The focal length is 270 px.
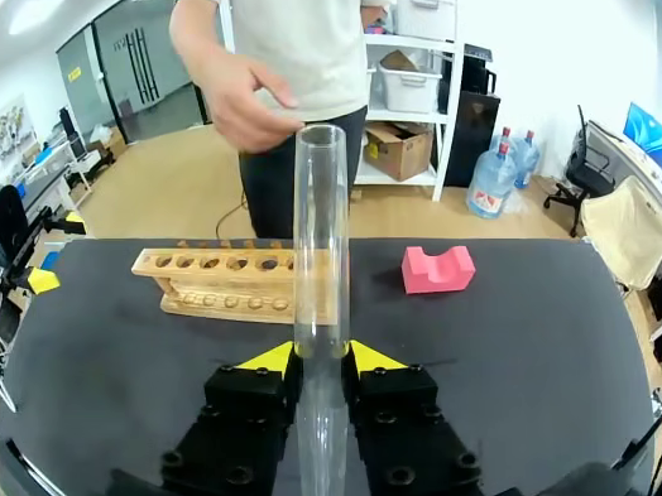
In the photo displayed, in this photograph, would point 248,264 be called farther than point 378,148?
No

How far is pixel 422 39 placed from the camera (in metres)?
0.912

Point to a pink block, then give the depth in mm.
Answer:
[435, 269], 301 mm

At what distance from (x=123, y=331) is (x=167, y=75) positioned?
12.043 feet

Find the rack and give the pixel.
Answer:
(228, 282)

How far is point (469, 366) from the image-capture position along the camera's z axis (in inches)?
9.32

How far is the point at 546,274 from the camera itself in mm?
308

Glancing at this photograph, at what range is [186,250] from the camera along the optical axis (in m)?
0.256

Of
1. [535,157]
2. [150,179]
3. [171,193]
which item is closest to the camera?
[535,157]

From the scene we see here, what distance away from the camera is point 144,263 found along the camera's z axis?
0.805 ft

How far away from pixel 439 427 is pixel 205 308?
29.0 centimetres

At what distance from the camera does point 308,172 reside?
10.9 centimetres

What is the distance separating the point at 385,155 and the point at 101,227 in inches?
91.62

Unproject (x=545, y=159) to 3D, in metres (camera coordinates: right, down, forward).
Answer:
(1.916, -0.792, 1.720)

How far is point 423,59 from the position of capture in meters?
1.346

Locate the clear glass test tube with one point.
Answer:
(320, 269)

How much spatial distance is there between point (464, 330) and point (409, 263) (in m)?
0.102

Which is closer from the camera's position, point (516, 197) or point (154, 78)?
point (516, 197)

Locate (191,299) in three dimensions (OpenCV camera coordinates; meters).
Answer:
(-0.171, 0.064, 0.293)

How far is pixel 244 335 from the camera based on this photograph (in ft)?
0.911
